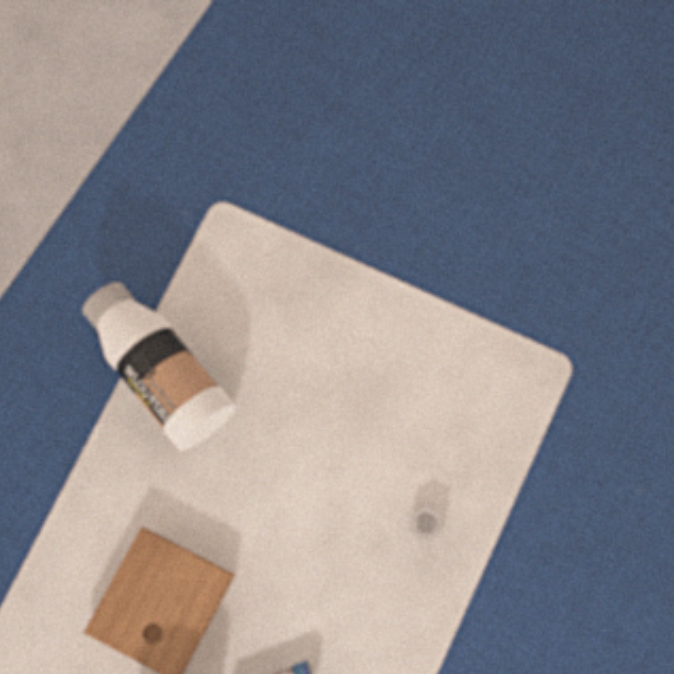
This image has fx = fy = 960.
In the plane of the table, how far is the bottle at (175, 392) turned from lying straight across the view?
51°
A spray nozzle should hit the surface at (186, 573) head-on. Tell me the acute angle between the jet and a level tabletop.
90°
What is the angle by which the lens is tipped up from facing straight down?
14°
